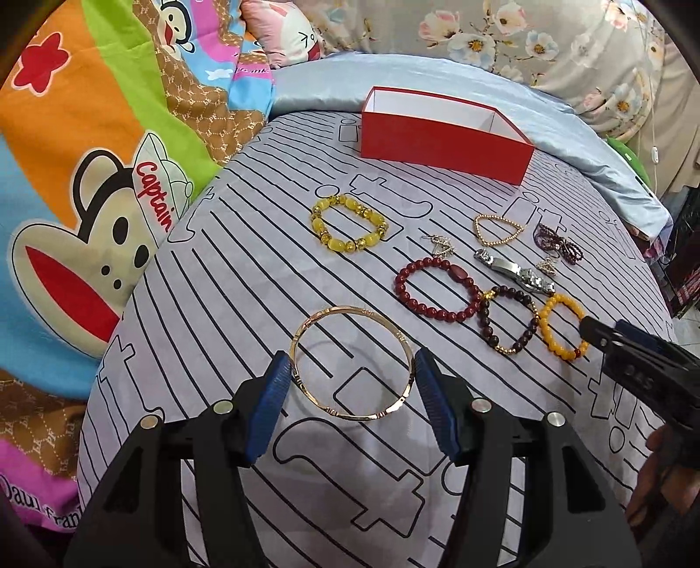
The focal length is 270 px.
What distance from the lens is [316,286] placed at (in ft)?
0.655

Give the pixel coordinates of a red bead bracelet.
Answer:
(435, 286)

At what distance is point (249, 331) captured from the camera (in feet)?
0.575

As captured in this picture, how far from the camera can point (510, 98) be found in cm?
63.6

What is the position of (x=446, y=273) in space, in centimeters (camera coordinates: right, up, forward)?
(7.8, 0.8, 20.9)

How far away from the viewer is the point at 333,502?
0.110 meters

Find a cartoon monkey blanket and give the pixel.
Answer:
[88, 197]

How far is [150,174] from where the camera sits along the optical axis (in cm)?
20.3

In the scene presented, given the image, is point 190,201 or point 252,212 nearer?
point 252,212

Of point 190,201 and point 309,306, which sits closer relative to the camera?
point 309,306

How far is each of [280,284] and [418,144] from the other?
23.6 cm

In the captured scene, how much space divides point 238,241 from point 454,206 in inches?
8.56

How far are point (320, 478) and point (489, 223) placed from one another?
26.7cm

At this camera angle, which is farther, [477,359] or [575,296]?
[575,296]

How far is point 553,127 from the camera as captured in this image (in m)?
0.488

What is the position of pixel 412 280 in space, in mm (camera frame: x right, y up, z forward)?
(49, 3, 205)

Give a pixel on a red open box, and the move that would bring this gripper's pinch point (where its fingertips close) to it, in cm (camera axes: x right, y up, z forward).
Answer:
(442,133), offset (11.0, 21.3, 14.0)

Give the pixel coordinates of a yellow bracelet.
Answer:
(348,225)

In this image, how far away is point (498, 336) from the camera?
0.174 metres

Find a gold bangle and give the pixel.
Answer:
(352, 363)

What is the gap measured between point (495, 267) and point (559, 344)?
0.289 feet

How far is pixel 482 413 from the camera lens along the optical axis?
0.212 ft
